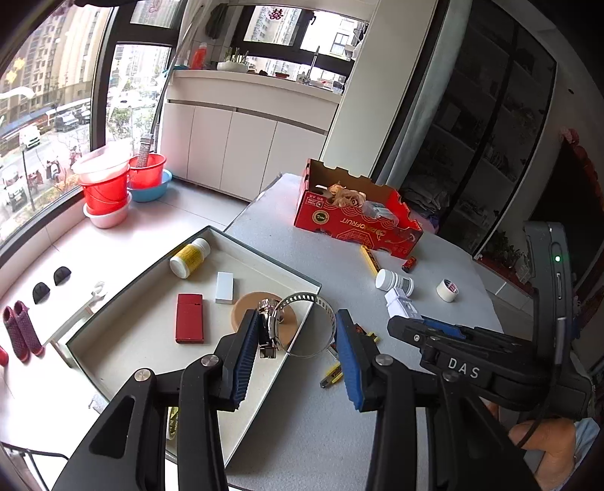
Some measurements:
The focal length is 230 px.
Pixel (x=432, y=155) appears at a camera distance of 1242 millimeters.
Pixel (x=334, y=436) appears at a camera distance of 205 millimeters.
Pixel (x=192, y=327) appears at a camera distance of 244 millimeters.
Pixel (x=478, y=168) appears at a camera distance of 1159 millimeters.
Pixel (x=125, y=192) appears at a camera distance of 1027 millimeters.
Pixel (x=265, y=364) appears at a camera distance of 252 millimeters.
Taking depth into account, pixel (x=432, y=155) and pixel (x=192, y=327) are 1617 millimeters apart.
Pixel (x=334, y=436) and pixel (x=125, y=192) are 1430 millimeters apart.
